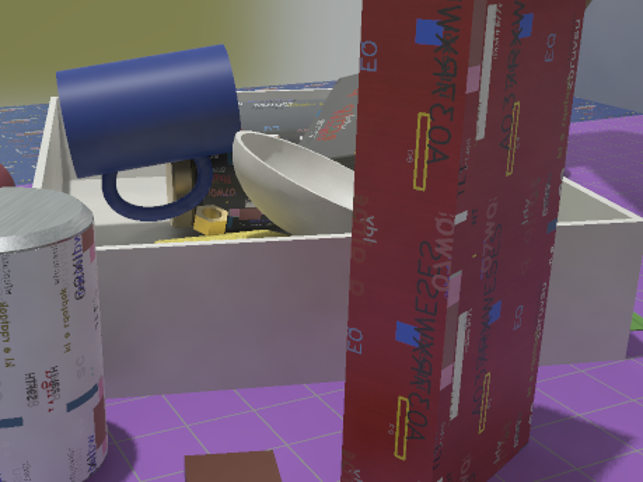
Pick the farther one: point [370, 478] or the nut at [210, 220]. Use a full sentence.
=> Seen from the camera, of point [370, 478] and the nut at [210, 220] the further one is the nut at [210, 220].
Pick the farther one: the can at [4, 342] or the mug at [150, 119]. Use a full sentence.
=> Seen from the camera, of the can at [4, 342] and the mug at [150, 119] the further one is the mug.
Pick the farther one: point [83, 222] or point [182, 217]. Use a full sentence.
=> Seen from the camera, of point [83, 222] and point [182, 217] the further one is point [182, 217].
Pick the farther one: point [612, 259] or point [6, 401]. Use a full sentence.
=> Seen from the camera, of point [612, 259] and point [6, 401] the further one is point [612, 259].
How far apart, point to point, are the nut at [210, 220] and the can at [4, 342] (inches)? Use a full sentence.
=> From the nut at [210, 220] to the can at [4, 342] it is 9.7 inches.
